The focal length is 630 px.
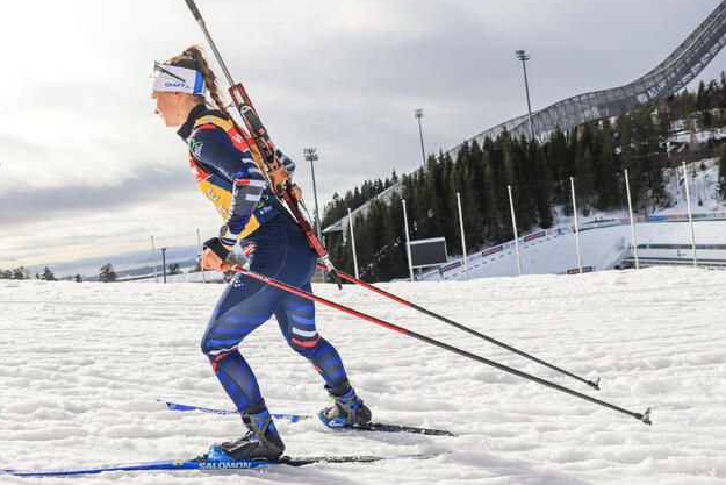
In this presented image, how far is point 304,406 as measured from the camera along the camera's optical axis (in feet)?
14.0

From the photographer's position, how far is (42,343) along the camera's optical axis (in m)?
6.72

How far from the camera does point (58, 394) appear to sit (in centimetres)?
465

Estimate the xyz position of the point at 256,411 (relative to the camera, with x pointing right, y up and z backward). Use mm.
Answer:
(-517, -820, -3159)

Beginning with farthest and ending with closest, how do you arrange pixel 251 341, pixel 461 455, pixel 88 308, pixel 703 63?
pixel 703 63, pixel 88 308, pixel 251 341, pixel 461 455

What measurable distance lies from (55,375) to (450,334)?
3.75 metres

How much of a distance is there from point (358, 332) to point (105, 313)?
428 cm

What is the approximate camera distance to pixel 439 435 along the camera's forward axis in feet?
11.2

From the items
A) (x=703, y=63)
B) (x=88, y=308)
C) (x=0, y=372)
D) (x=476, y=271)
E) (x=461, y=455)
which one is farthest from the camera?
(x=703, y=63)

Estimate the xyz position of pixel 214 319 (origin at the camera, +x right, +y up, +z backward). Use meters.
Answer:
(-0.73, -0.38, -3.21)

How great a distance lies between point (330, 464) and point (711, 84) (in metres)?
83.0

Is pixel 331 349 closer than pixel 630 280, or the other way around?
pixel 331 349

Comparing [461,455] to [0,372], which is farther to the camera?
[0,372]

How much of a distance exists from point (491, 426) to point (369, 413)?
68 centimetres

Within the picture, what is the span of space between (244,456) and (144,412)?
137 cm

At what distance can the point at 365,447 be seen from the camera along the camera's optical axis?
3.32 meters

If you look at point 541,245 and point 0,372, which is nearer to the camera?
point 0,372

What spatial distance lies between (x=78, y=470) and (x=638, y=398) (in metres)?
3.14

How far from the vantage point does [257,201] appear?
309 cm

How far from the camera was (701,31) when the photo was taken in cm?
7062

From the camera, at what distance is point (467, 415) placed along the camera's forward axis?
3.74 m

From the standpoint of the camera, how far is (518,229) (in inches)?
1946

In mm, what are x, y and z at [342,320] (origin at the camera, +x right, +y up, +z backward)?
(-260, -1005, -8249)
